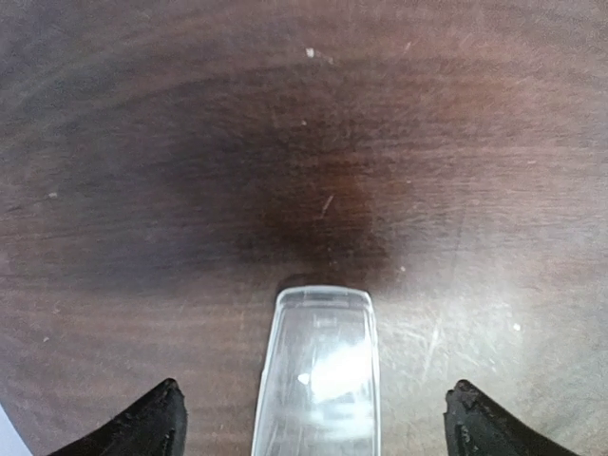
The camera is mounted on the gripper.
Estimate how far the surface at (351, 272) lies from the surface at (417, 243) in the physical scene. Approximately 28 mm.
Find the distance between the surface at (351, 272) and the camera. Approximately 124 mm.
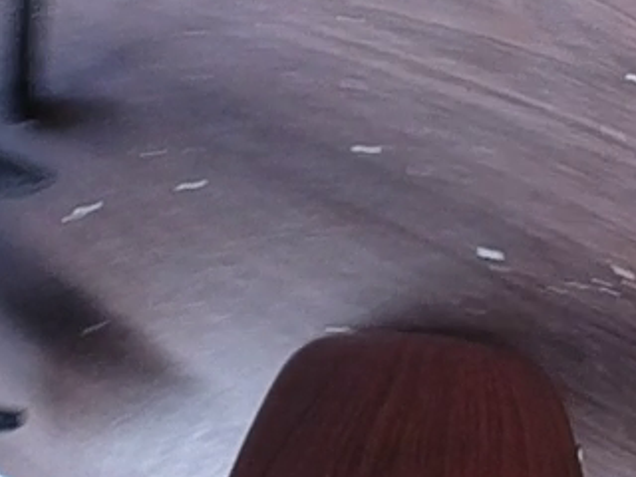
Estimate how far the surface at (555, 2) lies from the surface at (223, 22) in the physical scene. Approximately 139 mm.
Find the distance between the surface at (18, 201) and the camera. Approximately 293 mm.
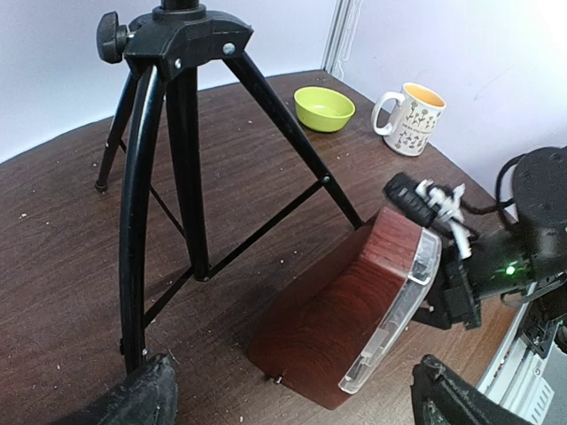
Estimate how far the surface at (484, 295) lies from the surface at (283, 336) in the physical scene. Approximately 172 mm.
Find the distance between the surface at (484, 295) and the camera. Approximately 213 mm.
